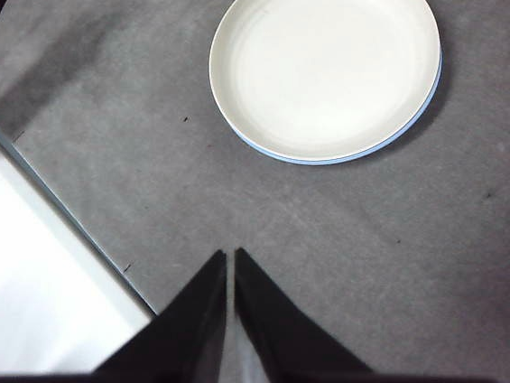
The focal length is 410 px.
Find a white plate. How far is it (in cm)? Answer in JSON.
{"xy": [326, 57], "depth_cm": 39.0}
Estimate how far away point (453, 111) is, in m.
0.34
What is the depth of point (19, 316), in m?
0.39
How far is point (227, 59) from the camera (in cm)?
40.8
